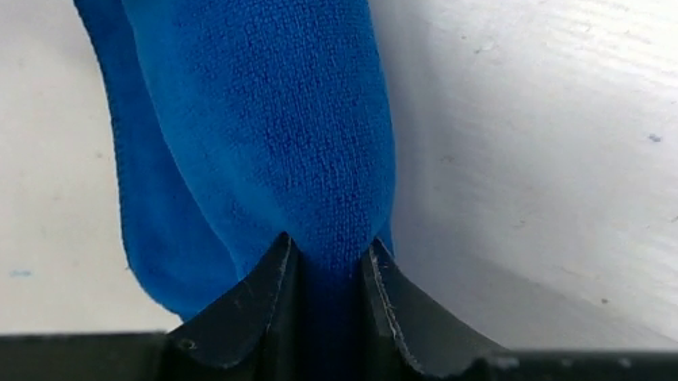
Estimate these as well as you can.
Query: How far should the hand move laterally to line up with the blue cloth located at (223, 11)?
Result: left by 2.6 cm
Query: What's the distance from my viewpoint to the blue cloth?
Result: 13.0 cm
